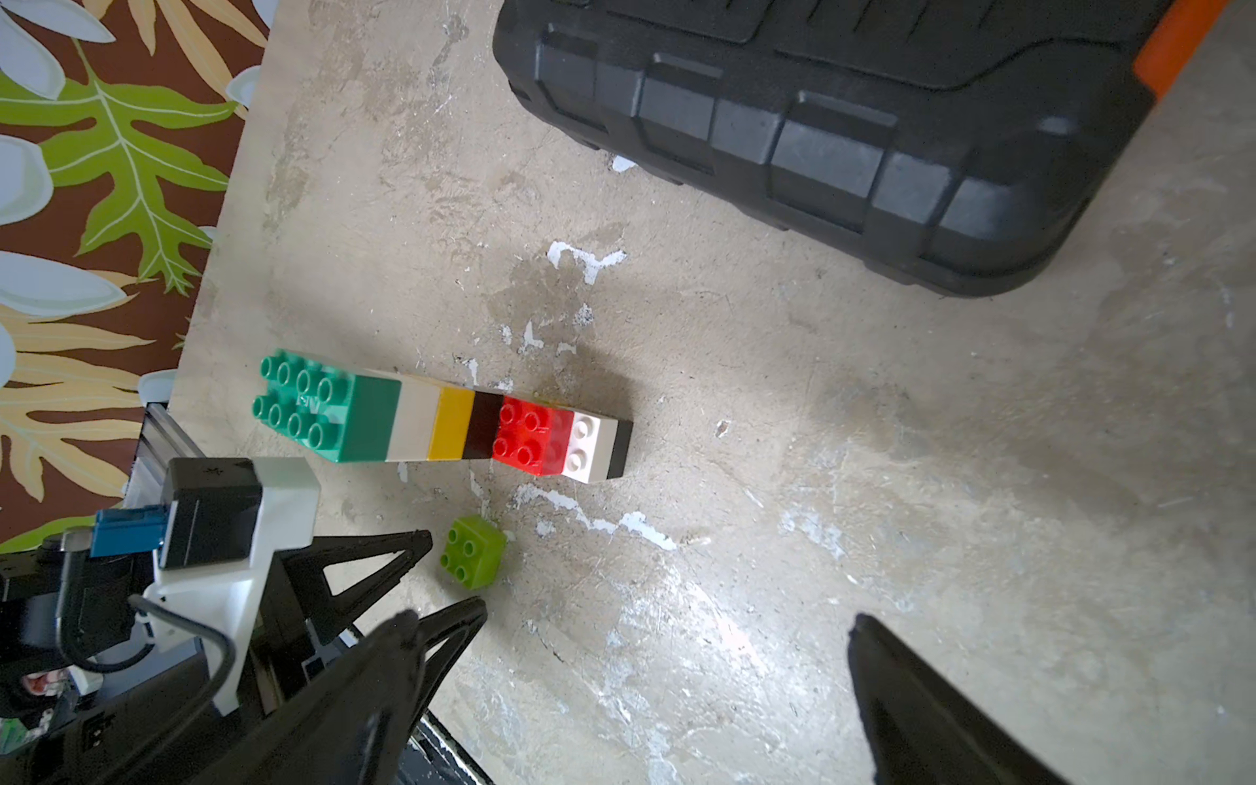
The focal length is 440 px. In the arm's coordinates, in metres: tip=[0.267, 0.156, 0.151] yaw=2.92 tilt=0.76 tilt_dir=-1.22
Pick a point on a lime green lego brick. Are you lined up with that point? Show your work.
Lime green lego brick: at (473, 543)
Going straight down, the gripper lands at: (757, 541)
Gap right in the picture ≈ -0.168 m
Gap up in the picture ≈ -0.012 m
Picture right, in the arm's axes = (cos(yaw), sin(yaw)) = (cos(2.92), sin(2.92)) = (-0.976, 0.220)
Picture up, in the arm's axes = (-sin(yaw), cos(yaw)) = (-0.220, -0.976)
Move = gap right × picture right + gap up × picture up = -0.168 × (-0.976, 0.220) + (-0.012) × (-0.220, -0.976) = (0.167, -0.025) m
Goal = tip + move = (0.267, 0.156) + (0.167, -0.025) = (0.434, 0.131) m
Distance to move = √(0.167² + (-0.025)²) = 0.169 m
Lined up (within 0.02 m)? 0.169 ≥ 0.02, so no
